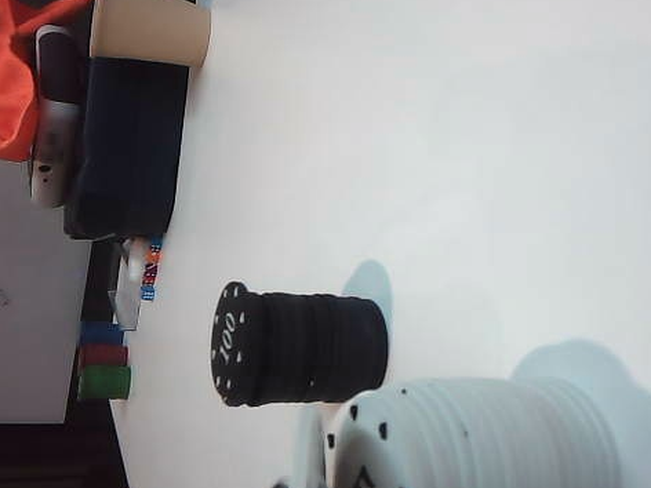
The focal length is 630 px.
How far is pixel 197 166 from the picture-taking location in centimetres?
54.4

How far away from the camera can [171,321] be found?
566 mm

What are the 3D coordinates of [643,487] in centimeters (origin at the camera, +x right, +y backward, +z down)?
(6.4, -12.3, 4.9)

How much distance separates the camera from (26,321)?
1932mm

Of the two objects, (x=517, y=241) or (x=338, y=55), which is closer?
(x=517, y=241)

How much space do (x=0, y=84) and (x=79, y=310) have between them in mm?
1465

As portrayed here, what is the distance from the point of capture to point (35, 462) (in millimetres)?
2892

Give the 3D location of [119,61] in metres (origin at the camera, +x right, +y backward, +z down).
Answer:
(-0.188, -0.588, -0.168)

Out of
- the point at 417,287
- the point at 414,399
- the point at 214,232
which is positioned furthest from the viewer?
the point at 214,232

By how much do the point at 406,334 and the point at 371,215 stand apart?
54 millimetres

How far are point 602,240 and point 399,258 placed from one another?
9.0 cm

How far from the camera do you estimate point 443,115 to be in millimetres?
205

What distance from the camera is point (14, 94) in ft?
2.02

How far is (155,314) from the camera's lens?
64.1cm

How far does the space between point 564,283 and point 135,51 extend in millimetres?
486

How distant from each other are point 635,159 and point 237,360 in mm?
129

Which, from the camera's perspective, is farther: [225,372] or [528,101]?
[225,372]

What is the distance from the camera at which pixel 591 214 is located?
0.14 meters

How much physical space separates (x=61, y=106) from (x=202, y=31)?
0.561 feet

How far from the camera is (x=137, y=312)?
0.73 meters

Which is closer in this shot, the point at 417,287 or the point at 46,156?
the point at 417,287

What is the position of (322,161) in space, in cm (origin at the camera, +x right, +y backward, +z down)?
(-0.2, -29.5, -3.9)

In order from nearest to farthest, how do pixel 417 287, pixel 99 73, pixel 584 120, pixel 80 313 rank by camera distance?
pixel 584 120 → pixel 417 287 → pixel 99 73 → pixel 80 313
